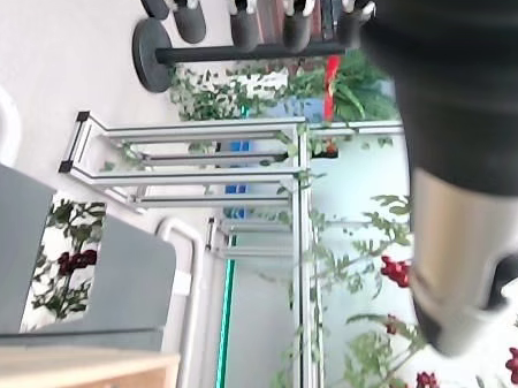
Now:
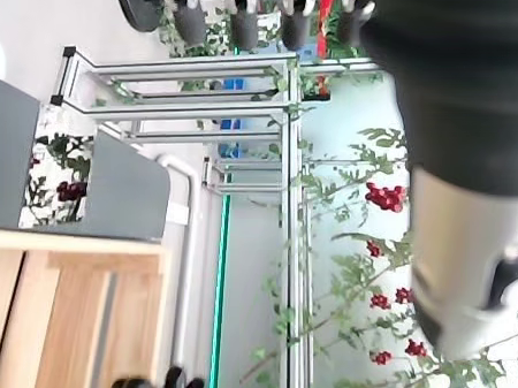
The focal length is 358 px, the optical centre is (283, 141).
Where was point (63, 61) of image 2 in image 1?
[76, 126]
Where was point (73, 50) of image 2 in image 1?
[86, 114]
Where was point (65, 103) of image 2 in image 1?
[74, 168]
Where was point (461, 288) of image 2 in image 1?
on the gripper
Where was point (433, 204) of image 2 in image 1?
on the gripper
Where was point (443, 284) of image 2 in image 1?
on the gripper
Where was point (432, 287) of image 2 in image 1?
on the gripper
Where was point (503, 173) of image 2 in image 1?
on the gripper
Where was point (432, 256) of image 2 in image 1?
on the gripper
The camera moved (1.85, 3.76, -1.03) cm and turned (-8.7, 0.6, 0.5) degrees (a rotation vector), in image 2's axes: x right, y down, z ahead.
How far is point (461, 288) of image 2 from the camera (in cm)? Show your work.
Same point in image 1: it moves with the camera, so can't triangulate
Depth ≈ 8.9 cm
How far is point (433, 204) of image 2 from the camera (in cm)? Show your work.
Same point in image 1: it moves with the camera, so can't triangulate
Depth ≈ 8.4 cm
